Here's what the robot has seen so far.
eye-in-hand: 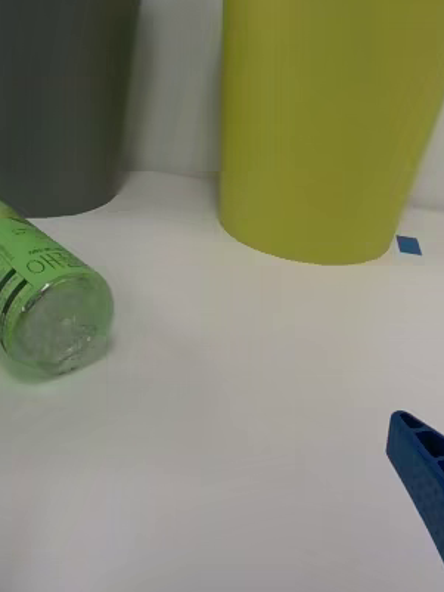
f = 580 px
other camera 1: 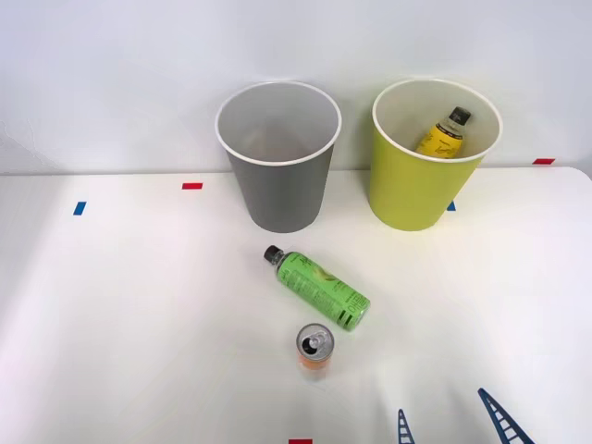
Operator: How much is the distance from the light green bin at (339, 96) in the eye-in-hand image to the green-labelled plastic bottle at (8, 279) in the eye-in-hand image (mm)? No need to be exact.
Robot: Approx. 257 millimeters.
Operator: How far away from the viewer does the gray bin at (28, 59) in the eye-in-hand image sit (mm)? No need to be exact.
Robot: Approx. 421 millimeters.
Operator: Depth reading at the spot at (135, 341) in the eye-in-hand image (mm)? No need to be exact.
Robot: Approx. 354 millimeters.
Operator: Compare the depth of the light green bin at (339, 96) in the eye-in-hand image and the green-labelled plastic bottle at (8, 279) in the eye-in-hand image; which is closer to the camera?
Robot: The green-labelled plastic bottle.
